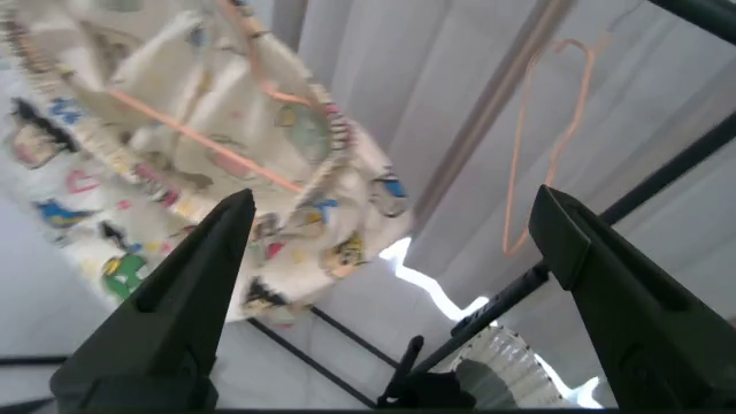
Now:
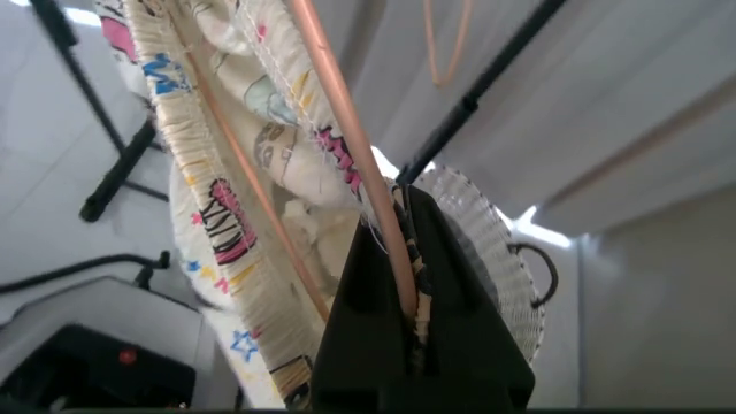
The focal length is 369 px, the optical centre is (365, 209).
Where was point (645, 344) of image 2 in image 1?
out of view
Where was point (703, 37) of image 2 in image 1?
out of view
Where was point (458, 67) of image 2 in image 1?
[522, 228]
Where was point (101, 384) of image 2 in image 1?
out of view
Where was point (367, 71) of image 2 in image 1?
[434, 218]
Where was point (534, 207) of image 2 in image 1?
[595, 379]
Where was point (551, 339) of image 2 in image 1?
out of view
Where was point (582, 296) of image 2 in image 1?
out of view
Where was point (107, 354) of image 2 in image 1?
out of view
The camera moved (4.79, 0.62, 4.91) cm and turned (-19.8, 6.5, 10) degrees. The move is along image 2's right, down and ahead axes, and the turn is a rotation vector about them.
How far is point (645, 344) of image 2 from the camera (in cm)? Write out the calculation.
Same point in image 1: out of view, so can't triangulate
Depth by eye ≈ 109.3 cm
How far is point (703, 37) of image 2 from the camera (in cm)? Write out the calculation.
Same point in image 1: out of view, so can't triangulate
Depth by eye ≈ 65.4 cm
